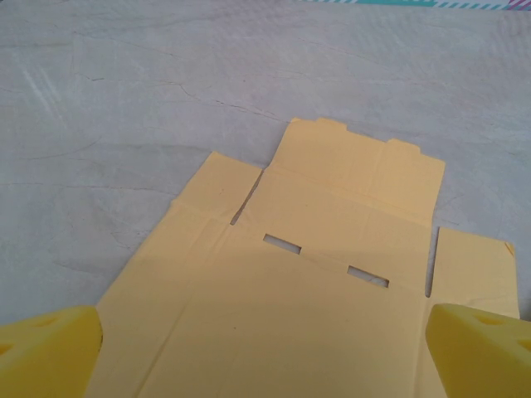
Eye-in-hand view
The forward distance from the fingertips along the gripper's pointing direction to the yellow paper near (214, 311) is 4.3 centimeters.
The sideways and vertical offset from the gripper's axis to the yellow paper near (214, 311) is 2.2 centimeters to the left and 3.8 centimeters down.
